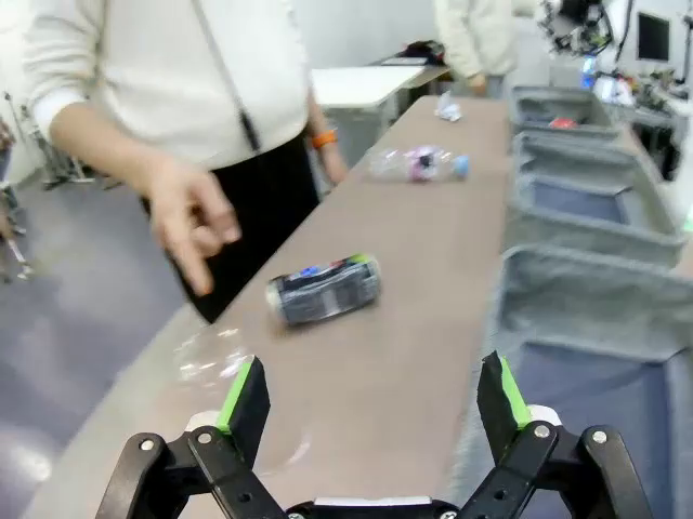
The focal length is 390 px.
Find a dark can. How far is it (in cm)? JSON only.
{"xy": [326, 291], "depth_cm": 39.2}
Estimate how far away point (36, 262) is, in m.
2.347
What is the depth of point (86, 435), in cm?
124.5
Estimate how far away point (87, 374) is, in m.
1.482
